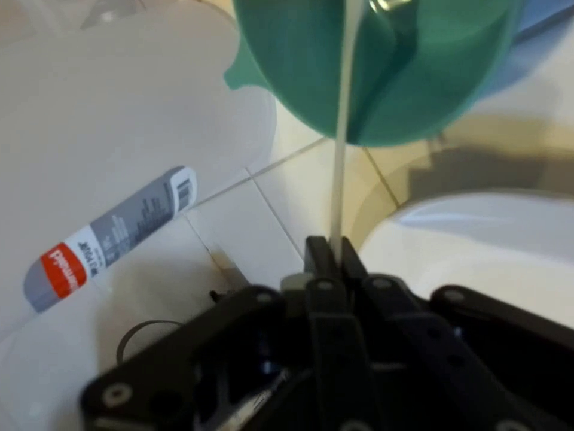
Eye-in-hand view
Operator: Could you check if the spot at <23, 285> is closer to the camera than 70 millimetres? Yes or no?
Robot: no
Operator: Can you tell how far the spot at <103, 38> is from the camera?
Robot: 232 millimetres
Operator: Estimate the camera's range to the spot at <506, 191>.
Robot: 179 millimetres
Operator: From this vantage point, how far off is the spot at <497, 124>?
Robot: 195 millimetres
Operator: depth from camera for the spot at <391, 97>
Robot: 172 millimetres
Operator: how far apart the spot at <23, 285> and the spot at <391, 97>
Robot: 174 millimetres
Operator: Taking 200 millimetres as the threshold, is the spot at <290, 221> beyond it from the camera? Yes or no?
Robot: yes
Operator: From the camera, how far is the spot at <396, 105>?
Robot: 167 millimetres
